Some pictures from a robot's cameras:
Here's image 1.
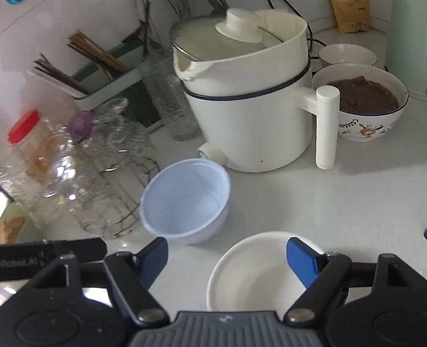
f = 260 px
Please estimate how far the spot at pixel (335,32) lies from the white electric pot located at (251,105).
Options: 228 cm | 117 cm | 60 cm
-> 60 cm
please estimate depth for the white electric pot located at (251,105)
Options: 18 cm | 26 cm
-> 26 cm
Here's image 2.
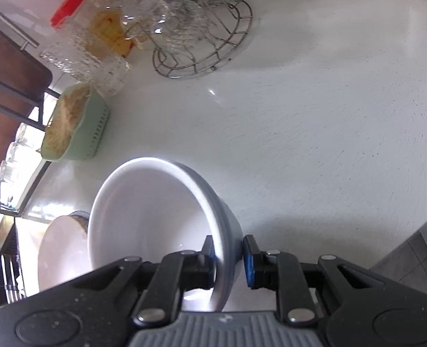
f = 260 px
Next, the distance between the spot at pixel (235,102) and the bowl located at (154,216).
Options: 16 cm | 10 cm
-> 16 cm
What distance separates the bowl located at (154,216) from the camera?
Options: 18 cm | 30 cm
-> 18 cm
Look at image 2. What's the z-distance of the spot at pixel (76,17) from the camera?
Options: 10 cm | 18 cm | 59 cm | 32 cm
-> 32 cm
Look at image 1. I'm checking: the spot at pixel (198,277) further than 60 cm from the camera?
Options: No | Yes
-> No
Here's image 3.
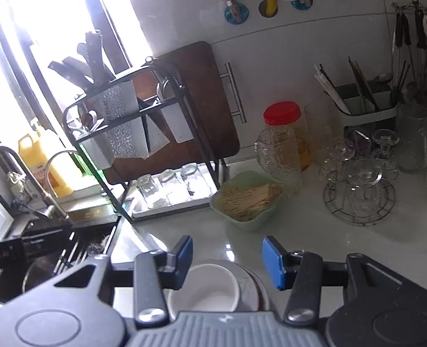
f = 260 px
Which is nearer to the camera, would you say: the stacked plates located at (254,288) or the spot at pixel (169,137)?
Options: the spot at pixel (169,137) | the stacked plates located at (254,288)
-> the stacked plates located at (254,288)
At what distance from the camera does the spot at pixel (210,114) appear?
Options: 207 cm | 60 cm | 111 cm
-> 60 cm
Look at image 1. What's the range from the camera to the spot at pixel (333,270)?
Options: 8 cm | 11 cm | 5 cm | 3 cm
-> 8 cm
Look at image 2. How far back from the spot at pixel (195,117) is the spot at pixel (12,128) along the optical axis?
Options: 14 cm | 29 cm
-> 14 cm
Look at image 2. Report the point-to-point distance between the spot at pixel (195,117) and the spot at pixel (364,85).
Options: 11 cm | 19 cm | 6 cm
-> 19 cm
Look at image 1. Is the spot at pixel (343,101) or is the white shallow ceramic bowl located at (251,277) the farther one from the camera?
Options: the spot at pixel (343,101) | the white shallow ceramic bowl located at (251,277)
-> the spot at pixel (343,101)
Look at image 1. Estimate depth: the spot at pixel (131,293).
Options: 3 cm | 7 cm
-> 7 cm
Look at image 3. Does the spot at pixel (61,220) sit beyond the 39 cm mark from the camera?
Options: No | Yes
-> Yes
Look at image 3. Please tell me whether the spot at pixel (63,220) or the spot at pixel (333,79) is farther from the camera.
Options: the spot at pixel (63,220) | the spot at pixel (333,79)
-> the spot at pixel (63,220)
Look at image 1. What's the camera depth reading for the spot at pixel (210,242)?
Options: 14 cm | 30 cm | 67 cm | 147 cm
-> 30 cm
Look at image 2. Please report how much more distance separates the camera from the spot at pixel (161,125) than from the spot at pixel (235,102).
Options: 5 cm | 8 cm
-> 5 cm
